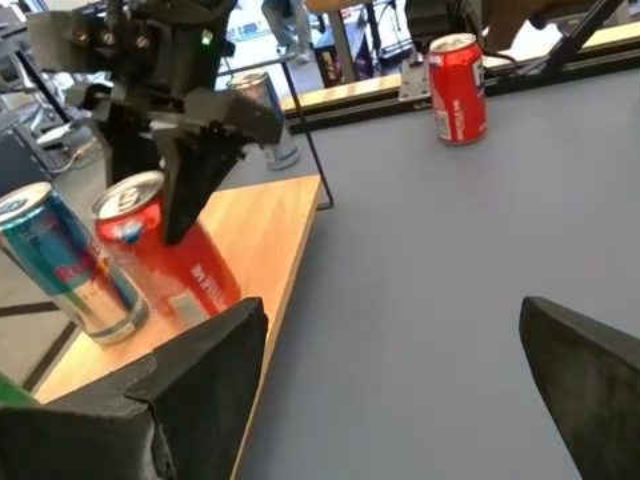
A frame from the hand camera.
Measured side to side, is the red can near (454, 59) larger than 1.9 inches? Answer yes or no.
yes
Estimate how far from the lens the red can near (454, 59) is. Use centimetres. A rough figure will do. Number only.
51
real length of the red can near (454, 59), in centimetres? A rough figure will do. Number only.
13
